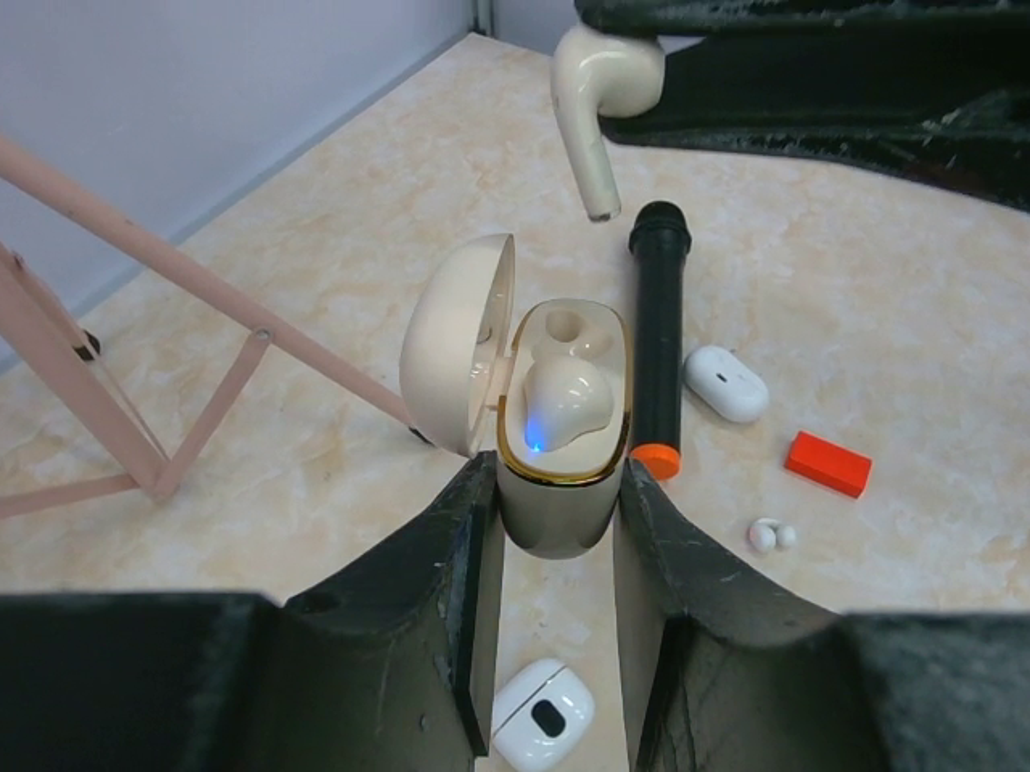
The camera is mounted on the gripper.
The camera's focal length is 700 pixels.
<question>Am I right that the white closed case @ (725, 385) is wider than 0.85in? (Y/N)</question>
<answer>Y</answer>
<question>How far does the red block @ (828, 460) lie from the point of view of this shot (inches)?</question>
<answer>17.9in.</answer>
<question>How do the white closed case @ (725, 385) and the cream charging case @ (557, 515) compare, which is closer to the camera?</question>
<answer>That would be the cream charging case.</answer>
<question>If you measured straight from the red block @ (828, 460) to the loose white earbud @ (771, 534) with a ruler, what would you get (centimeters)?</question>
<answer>My estimate is 7.0cm.</answer>
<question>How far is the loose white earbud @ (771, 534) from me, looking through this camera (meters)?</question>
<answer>Approximately 0.423m.</answer>
